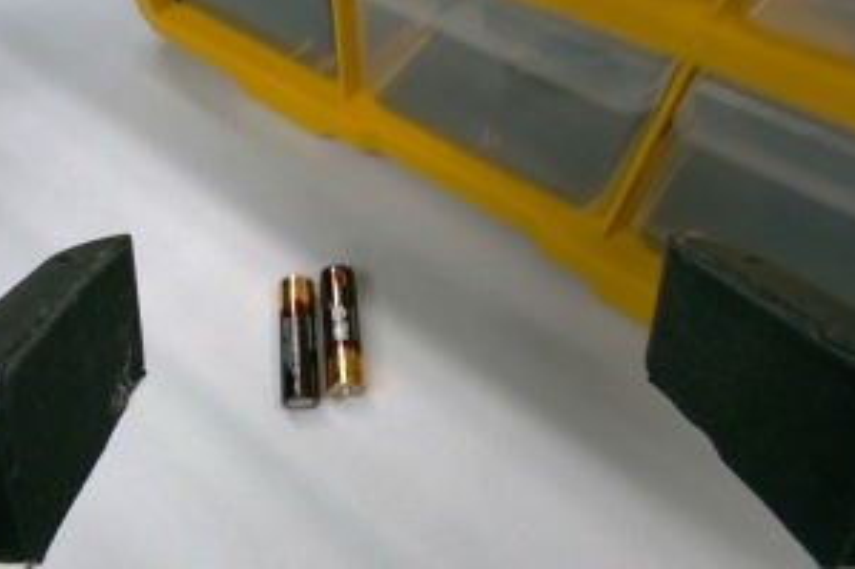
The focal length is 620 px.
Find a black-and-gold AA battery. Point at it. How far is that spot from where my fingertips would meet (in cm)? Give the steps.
Where the fingertips would meet: pixel (387, 261), depth ≈ 11.2 cm
Black-and-gold AA battery: pixel (338, 287), depth ≈ 23.5 cm
Ahead = object depth − fingertip depth = 23.5 − 11.2 = 12.3 cm
Right of the fingertips ≈ -0.9 cm
Down from the fingertips ≈ 1.7 cm
Total distance = √(ahead² + right² + down²) = √(12.3² + (-0.9)² + 1.7²) = 12.4 cm
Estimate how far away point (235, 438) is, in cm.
21.9
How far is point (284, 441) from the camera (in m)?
0.218
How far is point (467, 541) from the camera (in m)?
0.195
